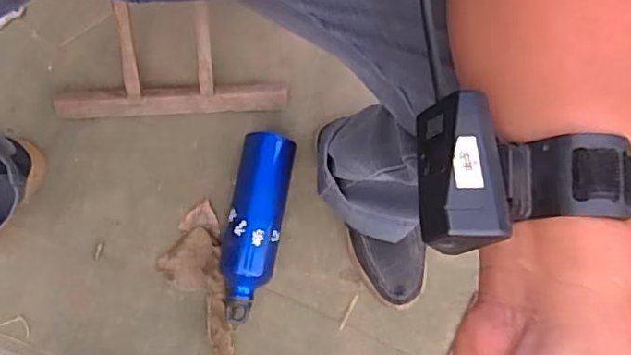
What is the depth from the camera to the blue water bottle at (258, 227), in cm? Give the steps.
Opposite edges: (273, 131), (233, 324)
Real size across the view ≈ 26.2 cm
Size in pixels = √((273 - 233)² + (324 - 131)²) = 197 px
Focal length ≈ 560 px
Depth = focal length × real size / size in pixels = 560 × 26.2 / 197 = 74.5 cm
